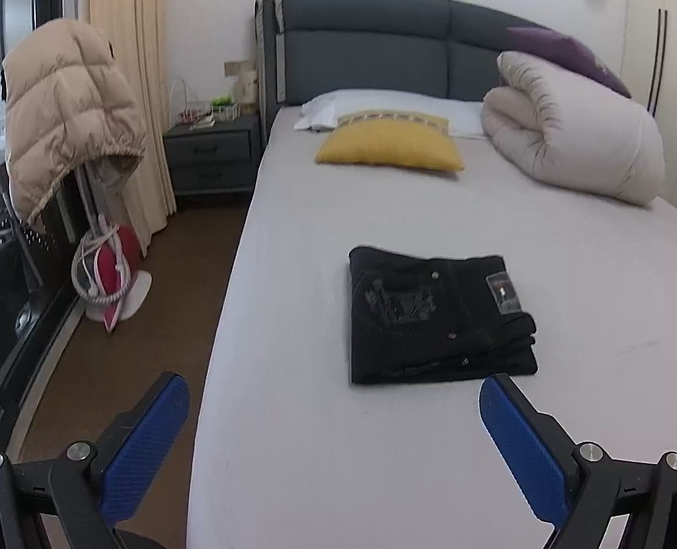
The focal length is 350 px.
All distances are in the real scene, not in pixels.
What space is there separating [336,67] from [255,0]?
30.29 inches

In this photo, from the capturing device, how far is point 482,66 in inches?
79.08

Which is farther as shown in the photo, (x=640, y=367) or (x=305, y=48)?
(x=305, y=48)

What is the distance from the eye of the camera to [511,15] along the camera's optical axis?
1790mm

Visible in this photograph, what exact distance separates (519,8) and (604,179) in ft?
5.80

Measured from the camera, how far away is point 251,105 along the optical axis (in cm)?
221.9

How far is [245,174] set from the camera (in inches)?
86.54

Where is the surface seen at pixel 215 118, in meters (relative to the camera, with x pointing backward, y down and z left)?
(-2.122, -1.047, 0.821)

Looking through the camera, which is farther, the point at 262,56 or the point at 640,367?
the point at 262,56

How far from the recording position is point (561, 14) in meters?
1.73

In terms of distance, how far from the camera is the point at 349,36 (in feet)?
6.38

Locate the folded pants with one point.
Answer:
(437, 313)

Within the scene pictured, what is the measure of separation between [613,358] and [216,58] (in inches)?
104.26

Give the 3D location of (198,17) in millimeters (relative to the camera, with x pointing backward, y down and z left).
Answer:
(-1867, -1797, 970)

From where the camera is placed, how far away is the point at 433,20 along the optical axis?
186.3 centimetres

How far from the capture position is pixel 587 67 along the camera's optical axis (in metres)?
1.03

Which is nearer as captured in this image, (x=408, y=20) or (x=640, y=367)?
(x=640, y=367)

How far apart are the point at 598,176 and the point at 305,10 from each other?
6.415 feet
